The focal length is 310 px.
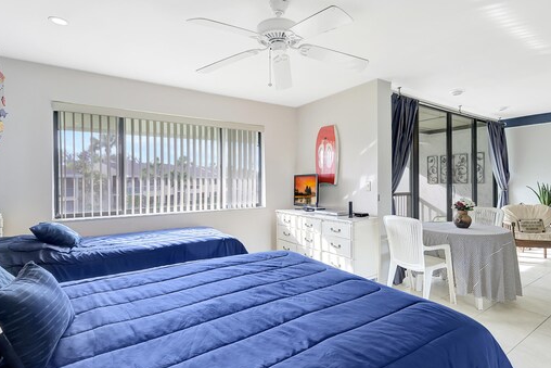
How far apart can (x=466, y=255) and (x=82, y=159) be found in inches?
167

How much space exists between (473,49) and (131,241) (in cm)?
372

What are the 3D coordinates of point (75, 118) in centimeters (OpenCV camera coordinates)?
(-219, -71, 364)

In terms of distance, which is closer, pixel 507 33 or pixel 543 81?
pixel 507 33

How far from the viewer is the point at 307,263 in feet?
6.83

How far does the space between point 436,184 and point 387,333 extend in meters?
4.43

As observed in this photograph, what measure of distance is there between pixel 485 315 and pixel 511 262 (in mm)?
594

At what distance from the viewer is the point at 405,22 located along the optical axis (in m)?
2.31

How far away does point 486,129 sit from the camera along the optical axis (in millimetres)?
5796

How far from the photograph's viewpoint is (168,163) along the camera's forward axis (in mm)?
4101

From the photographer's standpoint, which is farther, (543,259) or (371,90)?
(543,259)

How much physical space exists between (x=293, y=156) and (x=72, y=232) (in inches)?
121

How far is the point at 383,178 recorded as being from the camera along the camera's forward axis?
3625mm

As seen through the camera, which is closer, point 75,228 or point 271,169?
point 75,228

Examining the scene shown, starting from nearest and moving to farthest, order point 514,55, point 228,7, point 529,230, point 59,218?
point 228,7
point 514,55
point 59,218
point 529,230

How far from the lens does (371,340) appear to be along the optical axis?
3.45ft

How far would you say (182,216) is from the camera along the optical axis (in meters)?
4.14

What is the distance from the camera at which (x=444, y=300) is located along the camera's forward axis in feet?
10.4

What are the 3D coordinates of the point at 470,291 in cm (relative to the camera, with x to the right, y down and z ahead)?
(193, 106, 285)

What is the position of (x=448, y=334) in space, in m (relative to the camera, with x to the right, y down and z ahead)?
(0.66, 0.57, 1.10)

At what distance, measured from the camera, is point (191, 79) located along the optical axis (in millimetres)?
3786

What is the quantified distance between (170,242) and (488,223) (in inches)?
156

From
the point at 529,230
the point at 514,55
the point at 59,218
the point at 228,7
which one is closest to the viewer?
the point at 228,7
